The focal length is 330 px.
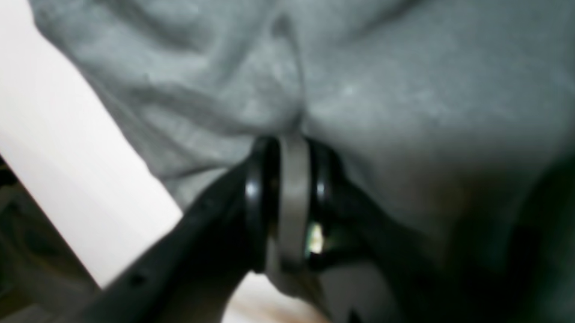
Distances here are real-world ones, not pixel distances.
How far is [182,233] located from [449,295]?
56mm

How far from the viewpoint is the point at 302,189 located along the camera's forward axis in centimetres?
9.2

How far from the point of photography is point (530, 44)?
0.264 ft

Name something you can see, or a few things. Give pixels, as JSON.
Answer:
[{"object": "cloth", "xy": [431, 77]}]

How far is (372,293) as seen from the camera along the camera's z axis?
0.220 feet

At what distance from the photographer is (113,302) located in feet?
0.179

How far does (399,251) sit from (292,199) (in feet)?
0.107

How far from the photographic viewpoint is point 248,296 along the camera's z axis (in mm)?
175

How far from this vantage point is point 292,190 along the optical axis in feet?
0.301

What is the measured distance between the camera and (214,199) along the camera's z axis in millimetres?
85

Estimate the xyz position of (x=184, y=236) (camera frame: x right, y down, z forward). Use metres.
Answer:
(-0.023, 0.017, 0.072)

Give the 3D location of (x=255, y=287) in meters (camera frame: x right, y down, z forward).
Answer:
(-0.017, 0.066, 0.168)

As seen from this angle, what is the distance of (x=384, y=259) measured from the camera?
0.222 ft
